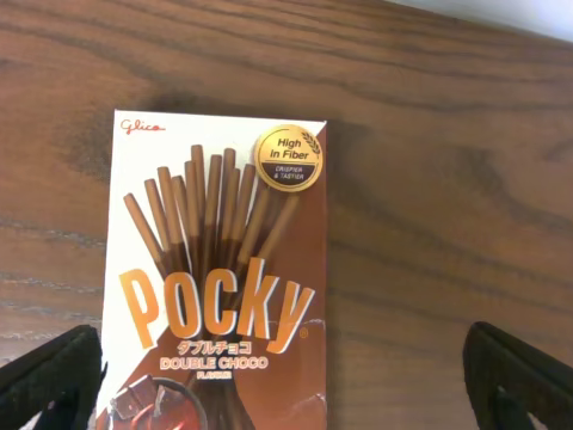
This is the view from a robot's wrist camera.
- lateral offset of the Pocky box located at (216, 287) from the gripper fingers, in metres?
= left 0.021
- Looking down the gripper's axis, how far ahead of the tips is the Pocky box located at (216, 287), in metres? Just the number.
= 0.037
